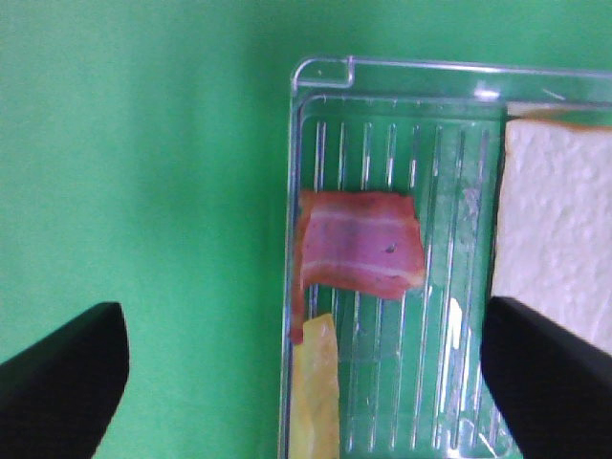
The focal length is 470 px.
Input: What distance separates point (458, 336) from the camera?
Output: Depth: 23.7cm.
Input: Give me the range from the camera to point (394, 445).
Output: 24.3cm.
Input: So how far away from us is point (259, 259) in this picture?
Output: I'd say 21.9cm.
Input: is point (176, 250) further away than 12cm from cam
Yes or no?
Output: Yes
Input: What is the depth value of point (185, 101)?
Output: 20.4cm.
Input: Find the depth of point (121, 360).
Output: Point (121, 360) sits about 11.6cm away.
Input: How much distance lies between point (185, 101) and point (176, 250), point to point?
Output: It comes to 6.6cm.
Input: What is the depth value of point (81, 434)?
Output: Depth: 9.8cm.
